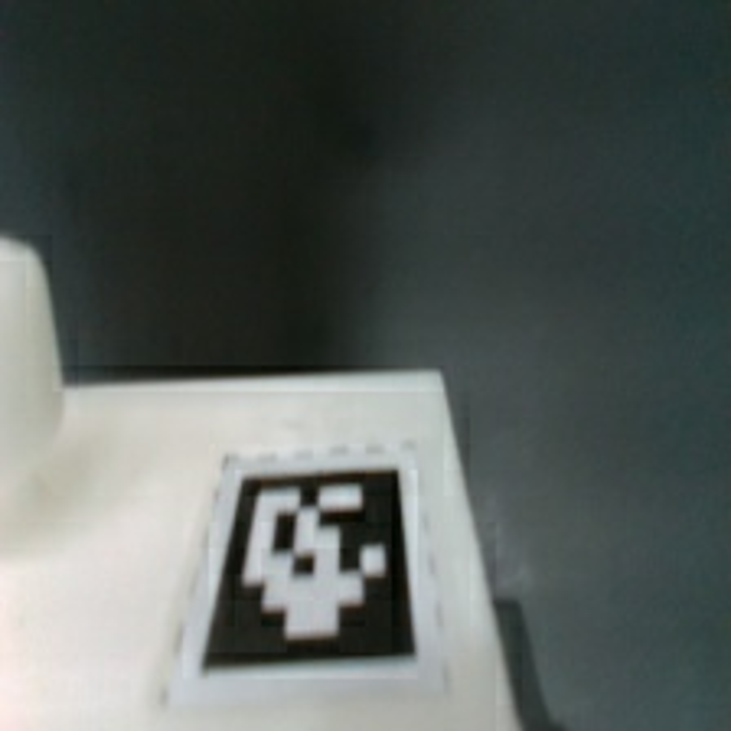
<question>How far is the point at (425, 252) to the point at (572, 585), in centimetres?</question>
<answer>About 7.3 cm</answer>
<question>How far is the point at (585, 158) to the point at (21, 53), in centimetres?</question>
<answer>About 13.2 cm</answer>
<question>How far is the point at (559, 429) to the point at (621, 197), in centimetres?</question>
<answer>About 3.7 cm</answer>
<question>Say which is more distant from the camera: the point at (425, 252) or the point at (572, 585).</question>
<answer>The point at (572, 585)</answer>
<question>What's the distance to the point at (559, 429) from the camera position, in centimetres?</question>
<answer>About 14.1 cm</answer>
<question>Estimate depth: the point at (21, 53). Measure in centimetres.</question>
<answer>About 11.5 cm</answer>
